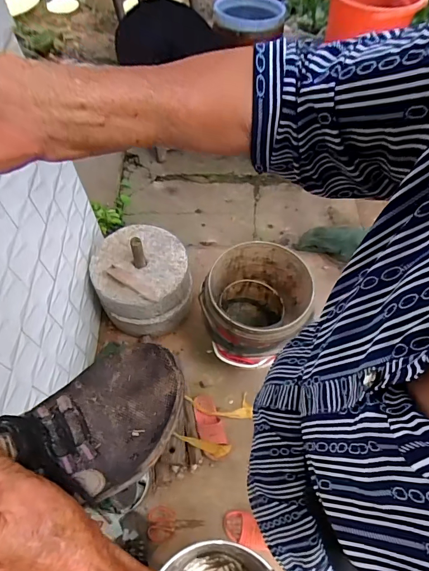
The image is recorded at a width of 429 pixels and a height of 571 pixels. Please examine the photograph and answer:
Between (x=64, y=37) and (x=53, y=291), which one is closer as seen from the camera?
(x=53, y=291)

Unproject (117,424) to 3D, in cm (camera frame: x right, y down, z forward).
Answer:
(-7.2, 10.3, 25.8)

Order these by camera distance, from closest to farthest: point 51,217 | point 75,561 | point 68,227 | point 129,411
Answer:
point 75,561, point 129,411, point 51,217, point 68,227

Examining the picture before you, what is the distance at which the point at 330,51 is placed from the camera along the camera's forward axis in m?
0.29

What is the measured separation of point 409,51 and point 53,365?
3.173 ft

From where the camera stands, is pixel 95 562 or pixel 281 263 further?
pixel 281 263

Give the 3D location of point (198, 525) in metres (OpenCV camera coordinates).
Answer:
(-0.050, 0.713, 0.990)

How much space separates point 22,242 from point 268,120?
728 mm

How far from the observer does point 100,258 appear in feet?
4.01

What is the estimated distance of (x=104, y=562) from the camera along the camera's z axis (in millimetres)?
198

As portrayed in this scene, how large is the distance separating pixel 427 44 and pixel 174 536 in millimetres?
1165

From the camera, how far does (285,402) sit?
365mm

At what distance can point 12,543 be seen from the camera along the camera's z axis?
0.18 m

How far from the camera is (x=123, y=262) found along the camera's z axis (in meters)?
1.22

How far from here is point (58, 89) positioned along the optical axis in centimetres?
24.4

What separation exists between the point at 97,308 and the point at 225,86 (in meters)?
1.12

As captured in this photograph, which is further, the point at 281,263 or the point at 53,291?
the point at 281,263

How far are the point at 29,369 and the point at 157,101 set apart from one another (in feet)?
2.48

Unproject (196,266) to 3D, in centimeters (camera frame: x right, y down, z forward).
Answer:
(-7.1, -6.2, 150.4)

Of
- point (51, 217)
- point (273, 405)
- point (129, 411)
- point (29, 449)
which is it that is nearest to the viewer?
point (29, 449)

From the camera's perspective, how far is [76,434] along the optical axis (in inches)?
9.68

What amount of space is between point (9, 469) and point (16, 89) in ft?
0.71

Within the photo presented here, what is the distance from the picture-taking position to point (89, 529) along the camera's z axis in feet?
0.66
